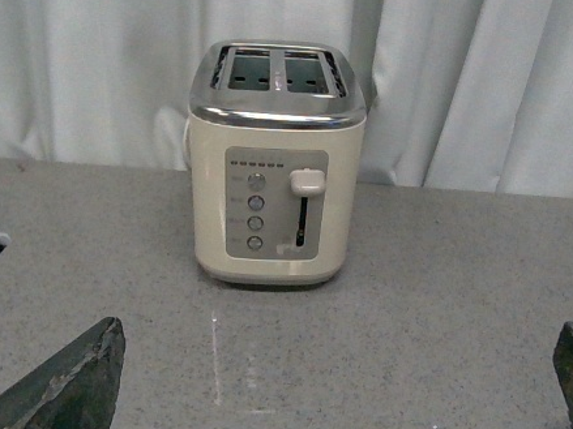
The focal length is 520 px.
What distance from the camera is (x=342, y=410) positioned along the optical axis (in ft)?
1.280

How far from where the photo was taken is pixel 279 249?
1.552 feet

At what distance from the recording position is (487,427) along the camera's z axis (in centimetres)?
38.3

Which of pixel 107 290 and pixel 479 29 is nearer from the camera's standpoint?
pixel 107 290

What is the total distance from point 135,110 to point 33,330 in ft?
1.130

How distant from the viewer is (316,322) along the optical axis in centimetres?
47.5

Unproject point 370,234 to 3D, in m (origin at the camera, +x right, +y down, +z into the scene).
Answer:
(0.099, 0.024, 0.619)

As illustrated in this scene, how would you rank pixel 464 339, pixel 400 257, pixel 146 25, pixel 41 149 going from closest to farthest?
pixel 464 339
pixel 400 257
pixel 146 25
pixel 41 149

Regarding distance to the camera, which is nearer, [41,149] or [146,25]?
[146,25]

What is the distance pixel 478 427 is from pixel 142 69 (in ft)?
1.818

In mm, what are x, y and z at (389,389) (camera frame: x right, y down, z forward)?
(83, 140, 411)

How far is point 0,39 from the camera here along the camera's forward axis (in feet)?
2.157

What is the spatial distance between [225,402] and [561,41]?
560mm

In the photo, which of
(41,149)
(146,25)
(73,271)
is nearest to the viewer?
(73,271)

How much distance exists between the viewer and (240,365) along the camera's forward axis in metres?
0.425

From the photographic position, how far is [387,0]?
595 mm

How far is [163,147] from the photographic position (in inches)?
28.65

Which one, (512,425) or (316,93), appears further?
(316,93)

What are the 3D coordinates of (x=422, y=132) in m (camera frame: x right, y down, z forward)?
(0.180, -0.108, 0.696)

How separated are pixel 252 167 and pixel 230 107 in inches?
2.01

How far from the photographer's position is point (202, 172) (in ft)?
1.465

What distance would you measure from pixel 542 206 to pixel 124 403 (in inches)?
23.07

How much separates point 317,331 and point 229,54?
30.0 cm
